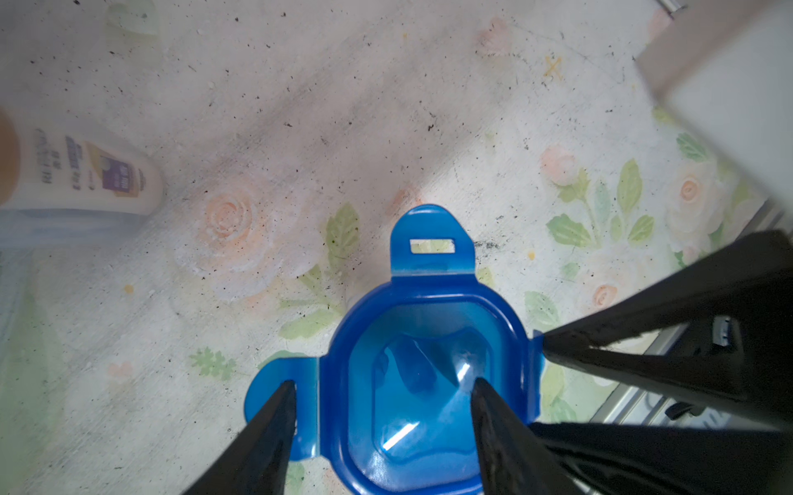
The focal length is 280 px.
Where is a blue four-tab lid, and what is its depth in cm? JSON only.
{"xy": [428, 376], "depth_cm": 10.3}
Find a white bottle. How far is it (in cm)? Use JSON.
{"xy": [81, 170], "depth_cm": 14.4}
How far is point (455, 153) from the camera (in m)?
0.26
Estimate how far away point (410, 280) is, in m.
0.10
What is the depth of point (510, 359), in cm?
10.9
